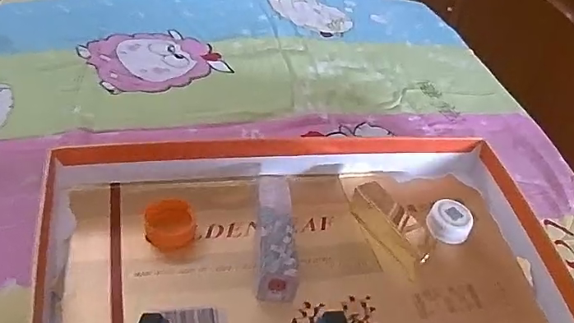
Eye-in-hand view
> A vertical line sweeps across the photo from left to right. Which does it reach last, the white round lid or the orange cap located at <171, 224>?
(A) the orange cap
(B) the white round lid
(B)
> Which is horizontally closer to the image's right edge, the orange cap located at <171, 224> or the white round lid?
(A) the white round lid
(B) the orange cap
(A)
